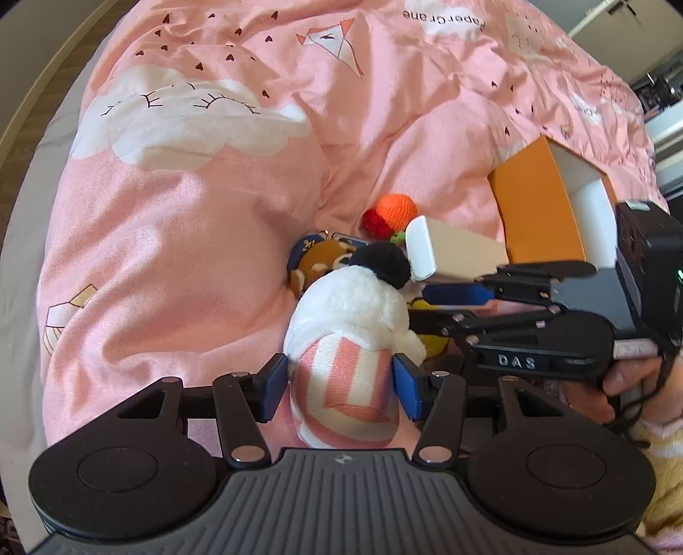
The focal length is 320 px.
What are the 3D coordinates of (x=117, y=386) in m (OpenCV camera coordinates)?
(-0.118, 0.052, 0.130)

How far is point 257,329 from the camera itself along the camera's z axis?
0.619 feet

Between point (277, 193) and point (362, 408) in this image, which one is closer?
point (362, 408)

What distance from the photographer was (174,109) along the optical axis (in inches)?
8.02

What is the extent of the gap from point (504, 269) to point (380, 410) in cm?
16.6

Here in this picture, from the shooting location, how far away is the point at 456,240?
0.301 m

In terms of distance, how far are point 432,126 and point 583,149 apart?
459mm

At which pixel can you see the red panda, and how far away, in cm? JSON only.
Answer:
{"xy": [318, 265], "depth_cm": 25.6}

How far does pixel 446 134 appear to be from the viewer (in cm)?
35.0

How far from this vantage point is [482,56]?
1.433 feet

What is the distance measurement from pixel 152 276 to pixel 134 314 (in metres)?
0.022

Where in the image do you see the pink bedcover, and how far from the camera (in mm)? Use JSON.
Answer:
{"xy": [192, 239], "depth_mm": 165}

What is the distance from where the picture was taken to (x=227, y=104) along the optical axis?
23.3 centimetres

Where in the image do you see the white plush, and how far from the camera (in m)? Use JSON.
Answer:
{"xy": [354, 316], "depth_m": 0.140}

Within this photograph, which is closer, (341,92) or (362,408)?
(362,408)

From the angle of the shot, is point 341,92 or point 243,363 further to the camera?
point 341,92

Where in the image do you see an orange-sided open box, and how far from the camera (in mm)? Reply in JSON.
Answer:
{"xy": [538, 209], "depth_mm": 323}

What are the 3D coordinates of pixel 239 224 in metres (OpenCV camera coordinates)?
(-0.066, -0.039, 0.193)

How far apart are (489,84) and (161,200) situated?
535 millimetres

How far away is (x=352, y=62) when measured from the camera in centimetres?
34.2

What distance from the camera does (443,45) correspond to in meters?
0.431
